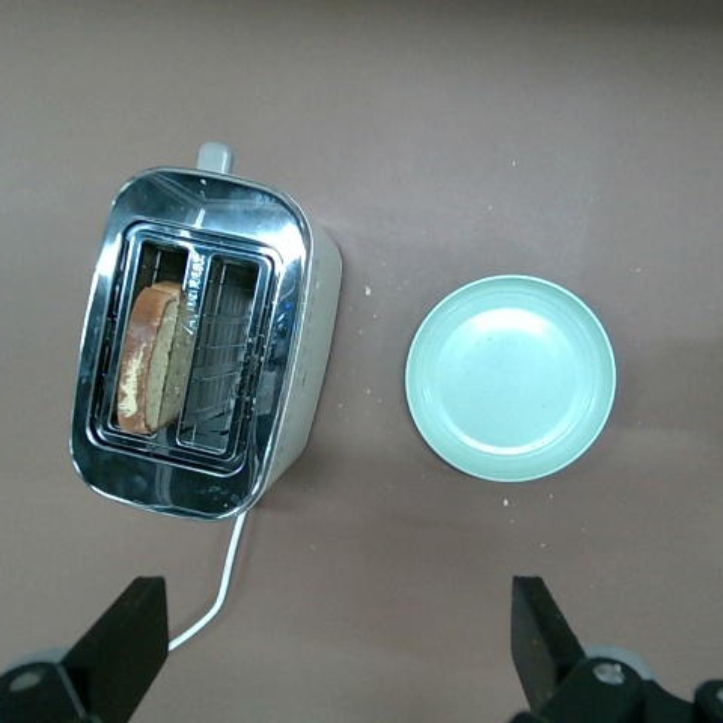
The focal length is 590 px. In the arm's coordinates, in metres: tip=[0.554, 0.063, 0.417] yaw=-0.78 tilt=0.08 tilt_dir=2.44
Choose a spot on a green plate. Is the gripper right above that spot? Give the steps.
Green plate: at (512, 357)
Spot straight below the gripper: (404, 389)
Offset right in the picture ≈ 0.107 m
Offset up in the picture ≈ 0.030 m
Picture right, in the arm's axes = (cos(yaw), sin(yaw)) = (cos(-0.78), sin(-0.78)) = (0.711, -0.703)
Picture up, in the arm's axes = (-sin(yaw), cos(yaw)) = (0.703, 0.711)
Move = offset right × picture right + offset up × picture up = 0.107 × (0.711, -0.703) + 0.030 × (0.703, 0.711) = (0.097, -0.054) m
New position = tip + move = (0.554, 0.063) + (0.097, -0.054) = (0.651, 0.009) m
Length of the move = √(0.097² + (-0.054)²) = 0.111 m
Lined up (within 0.02 m)? 0.111 ≥ 0.02, so no
